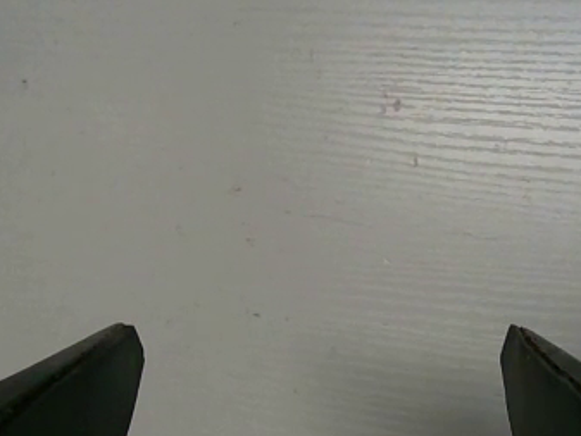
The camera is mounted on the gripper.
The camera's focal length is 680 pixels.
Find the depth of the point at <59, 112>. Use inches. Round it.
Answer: Somewhere near 13 inches.
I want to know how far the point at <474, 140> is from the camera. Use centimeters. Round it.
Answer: I'd estimate 24 centimeters.
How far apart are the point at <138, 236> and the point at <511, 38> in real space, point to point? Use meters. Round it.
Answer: Estimated: 0.18 meters.
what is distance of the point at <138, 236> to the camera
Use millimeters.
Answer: Somewhere near 308 millimeters.
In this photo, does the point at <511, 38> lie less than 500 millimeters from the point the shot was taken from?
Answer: yes
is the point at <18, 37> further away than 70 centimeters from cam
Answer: no
